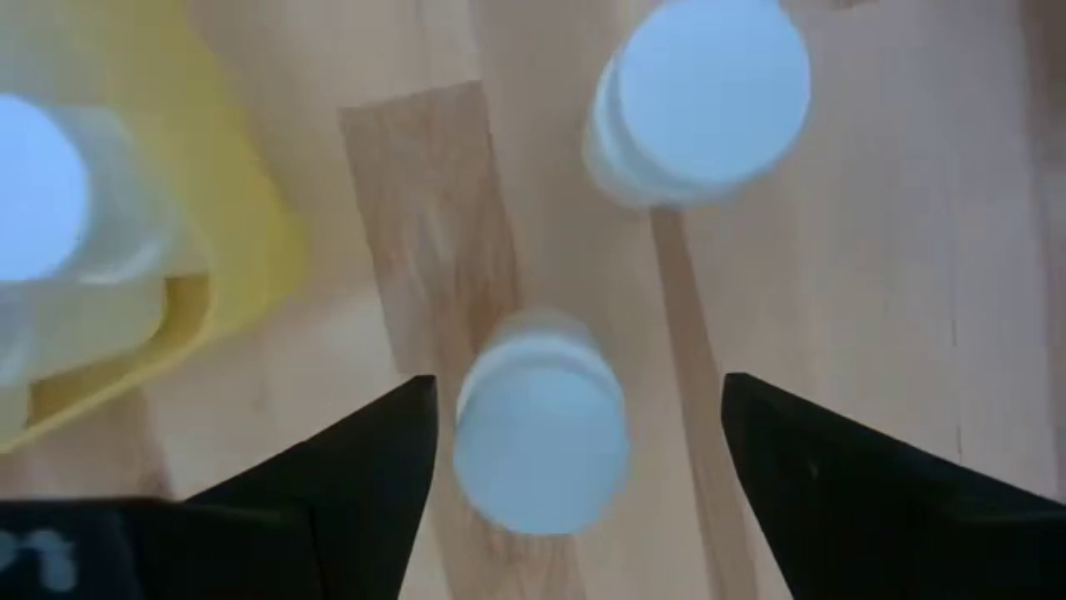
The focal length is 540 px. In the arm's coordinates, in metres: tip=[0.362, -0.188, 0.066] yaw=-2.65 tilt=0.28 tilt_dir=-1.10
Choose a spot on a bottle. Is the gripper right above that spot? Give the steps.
Bottle: at (542, 442)
Where the gripper would land: (586, 398)
Error right in the image ~ -0.009 m
Error up in the image ~ -0.009 m
Image right, in the arm's axes = (cos(yaw), sin(yaw)) = (cos(-2.65), sin(-2.65)) = (-0.882, -0.472)
Image up, in the arm's axes = (-sin(yaw), cos(yaw)) = (0.472, -0.882)
Move = error right * image right + error up * image up = -0.009 * (-0.882, -0.472) + (-0.009) * (0.472, -0.882) = (0.004, 0.012) m
New position = tip + move = (0.362, -0.188) + (0.004, 0.012) = (0.366, -0.176) m
Length of the move = sqrt(0.004**2 + 0.012**2) = 0.013 m
Lined up (within 0.02 m)? 0.013 < 0.02, so yes
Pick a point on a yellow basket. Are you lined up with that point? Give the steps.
Yellow basket: at (60, 69)
Where the gripper would land: (586, 398)
Error right in the image ~ -0.159 m
Error up in the image ~ 0.091 m
Image right, in the arm's axes = (cos(yaw), sin(yaw)) = (cos(-2.65), sin(-2.65)) = (-0.882, -0.472)
Image up, in the arm's axes = (-sin(yaw), cos(yaw)) = (0.472, -0.882)
Move = error right * image right + error up * image up = -0.159 * (-0.882, -0.472) + 0.091 * (0.472, -0.882) = (0.183, -0.005) m
New position = tip + move = (0.362, -0.188) + (0.183, -0.005) = (0.545, -0.193) m
Length of the move = sqrt(0.183**2 + (-0.005)**2) = 0.183 m
Lined up (within 0.02 m)? 0.183 >= 0.02, so no
